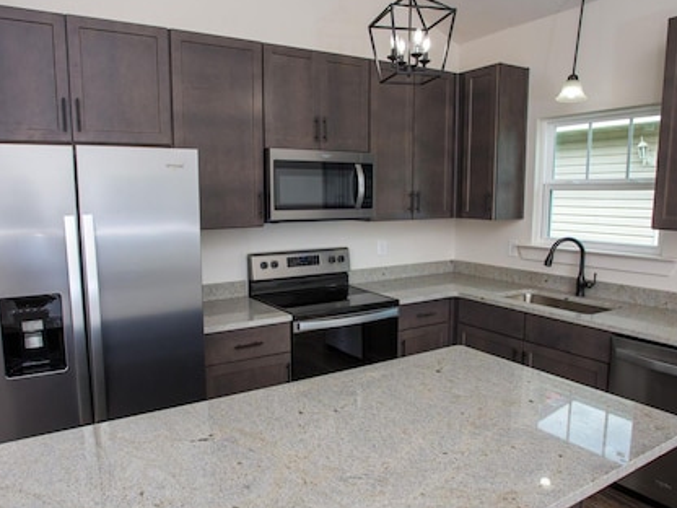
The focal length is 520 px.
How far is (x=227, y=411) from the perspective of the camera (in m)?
1.47

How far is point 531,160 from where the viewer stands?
3653 millimetres

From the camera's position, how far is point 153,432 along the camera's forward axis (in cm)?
132

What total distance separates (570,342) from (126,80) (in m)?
2.61

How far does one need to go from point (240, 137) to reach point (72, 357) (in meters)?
1.39

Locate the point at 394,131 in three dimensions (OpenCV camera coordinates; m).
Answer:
(0.35, -0.79, 3.42)

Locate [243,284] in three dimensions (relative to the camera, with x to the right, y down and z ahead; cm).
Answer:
(-60, 19, 326)

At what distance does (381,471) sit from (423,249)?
121 inches

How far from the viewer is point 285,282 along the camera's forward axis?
134 inches

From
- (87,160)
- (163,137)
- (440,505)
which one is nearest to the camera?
(440,505)

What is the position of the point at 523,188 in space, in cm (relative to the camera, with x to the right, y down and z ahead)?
(126, -45, 368)

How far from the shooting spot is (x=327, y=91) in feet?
10.2

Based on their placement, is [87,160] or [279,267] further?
[279,267]

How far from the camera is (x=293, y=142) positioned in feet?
9.91

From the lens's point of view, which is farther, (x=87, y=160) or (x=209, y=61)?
(x=209, y=61)

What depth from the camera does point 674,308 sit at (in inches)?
116

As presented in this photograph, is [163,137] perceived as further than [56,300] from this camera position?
Yes

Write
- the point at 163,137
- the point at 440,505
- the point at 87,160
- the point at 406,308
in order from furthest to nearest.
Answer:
the point at 406,308 → the point at 163,137 → the point at 87,160 → the point at 440,505

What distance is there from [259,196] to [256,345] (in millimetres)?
830

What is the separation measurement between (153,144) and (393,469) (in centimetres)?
202

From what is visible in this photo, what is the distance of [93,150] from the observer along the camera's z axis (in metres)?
2.13

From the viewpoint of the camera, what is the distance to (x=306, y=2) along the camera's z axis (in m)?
3.37

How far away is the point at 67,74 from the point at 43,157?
49 centimetres
